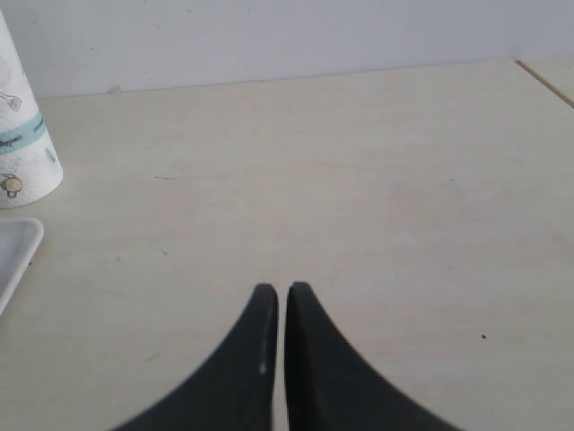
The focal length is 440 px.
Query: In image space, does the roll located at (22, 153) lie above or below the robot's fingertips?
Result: above
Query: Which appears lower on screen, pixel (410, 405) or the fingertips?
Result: pixel (410, 405)
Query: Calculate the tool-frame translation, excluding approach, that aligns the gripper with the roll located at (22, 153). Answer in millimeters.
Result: left by 245 millimeters; down by 37 millimeters
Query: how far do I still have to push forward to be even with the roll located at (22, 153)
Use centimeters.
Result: about 31.3 centimeters
